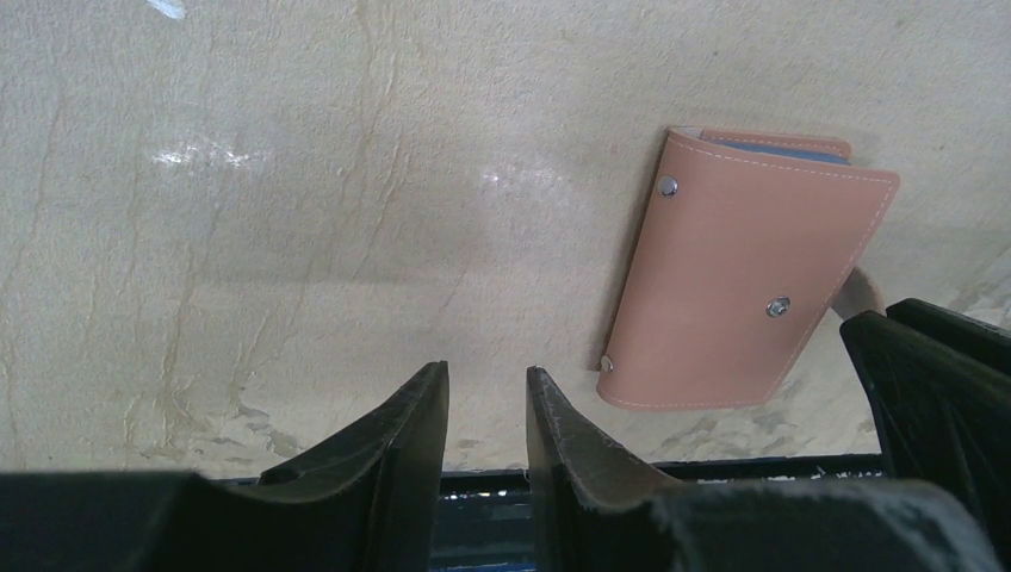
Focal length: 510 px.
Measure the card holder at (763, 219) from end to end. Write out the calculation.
Real span ~ 10.7 cm
Edge pixels: (712, 408), (793, 136)
Apparent span = sqrt((793 - 712)**2 + (408 - 136)**2) = 284 px
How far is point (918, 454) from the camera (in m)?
0.16
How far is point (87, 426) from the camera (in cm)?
18.0
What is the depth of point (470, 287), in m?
0.18
